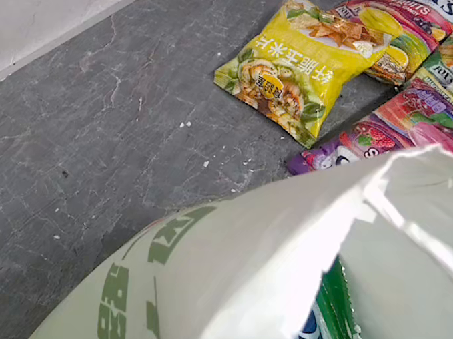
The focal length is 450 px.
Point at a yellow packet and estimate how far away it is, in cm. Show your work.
Location: (287, 74)
Edges: (260, 112), (335, 15)
Apparent size = √((335 − 260)² + (112 − 15)²) = 123 px
True size ≈ 13.0 cm
Depth = focal length × true size / apparent size = 450 × 13.0 / 123 = 47.6 cm
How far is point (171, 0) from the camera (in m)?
0.61
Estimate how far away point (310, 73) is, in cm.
44.3
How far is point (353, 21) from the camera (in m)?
0.50
